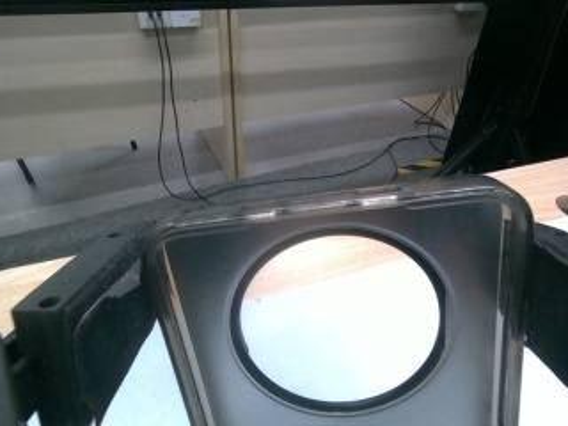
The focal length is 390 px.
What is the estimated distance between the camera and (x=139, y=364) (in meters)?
0.224

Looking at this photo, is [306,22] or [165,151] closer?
[306,22]

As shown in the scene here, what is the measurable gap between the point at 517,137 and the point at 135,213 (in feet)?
4.695

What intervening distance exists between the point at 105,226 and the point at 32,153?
0.334 m

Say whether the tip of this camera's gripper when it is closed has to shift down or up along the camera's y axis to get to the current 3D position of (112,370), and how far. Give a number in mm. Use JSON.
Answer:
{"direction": "down", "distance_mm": 22}

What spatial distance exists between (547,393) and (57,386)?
0.831 ft

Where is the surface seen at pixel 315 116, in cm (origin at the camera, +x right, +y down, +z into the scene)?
(16.9, -52.4, 208.1)

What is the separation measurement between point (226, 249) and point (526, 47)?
143.0cm

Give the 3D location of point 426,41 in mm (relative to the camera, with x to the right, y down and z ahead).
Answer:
(590, -708, 1570)

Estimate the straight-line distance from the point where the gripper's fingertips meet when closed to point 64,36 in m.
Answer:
1.213

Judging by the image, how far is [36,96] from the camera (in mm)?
1101

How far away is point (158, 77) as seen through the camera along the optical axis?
3.960ft

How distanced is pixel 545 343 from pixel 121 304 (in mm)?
84

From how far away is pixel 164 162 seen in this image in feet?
5.600

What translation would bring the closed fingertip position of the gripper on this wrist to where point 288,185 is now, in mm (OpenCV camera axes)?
(7, -120, 1466)

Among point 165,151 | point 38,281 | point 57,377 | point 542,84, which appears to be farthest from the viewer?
point 165,151

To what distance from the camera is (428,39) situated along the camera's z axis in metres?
1.571

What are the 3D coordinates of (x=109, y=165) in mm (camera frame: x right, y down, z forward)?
(-762, -206, 1690)

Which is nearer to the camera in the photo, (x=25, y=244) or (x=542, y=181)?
(x=542, y=181)

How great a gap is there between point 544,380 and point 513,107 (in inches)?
52.74

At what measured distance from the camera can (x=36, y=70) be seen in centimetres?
106.4

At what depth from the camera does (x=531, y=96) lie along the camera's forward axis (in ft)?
4.235

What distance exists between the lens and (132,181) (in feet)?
5.257

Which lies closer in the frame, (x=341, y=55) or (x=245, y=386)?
(x=245, y=386)

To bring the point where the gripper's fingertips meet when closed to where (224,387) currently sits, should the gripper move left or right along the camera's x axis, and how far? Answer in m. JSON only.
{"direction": "left", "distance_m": 0.026}

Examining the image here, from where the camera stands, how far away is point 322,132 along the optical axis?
1945 mm

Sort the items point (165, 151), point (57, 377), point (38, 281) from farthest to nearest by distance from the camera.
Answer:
1. point (165, 151)
2. point (38, 281)
3. point (57, 377)
